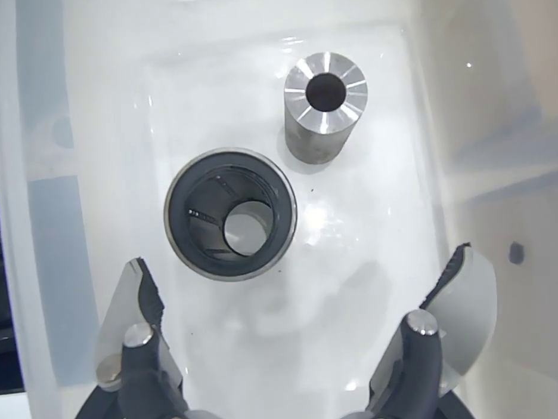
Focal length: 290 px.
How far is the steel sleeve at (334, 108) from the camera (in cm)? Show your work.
True size ≈ 3.7 cm
Endpoints: (284, 108), (365, 108)
Apparent size = 365 - 284 = 81 px
Depth = focal length × true size / apparent size = 290 × 3.7 / 81 = 13.2 cm
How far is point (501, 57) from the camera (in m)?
0.11
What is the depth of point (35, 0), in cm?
9.5
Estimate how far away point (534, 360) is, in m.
0.12
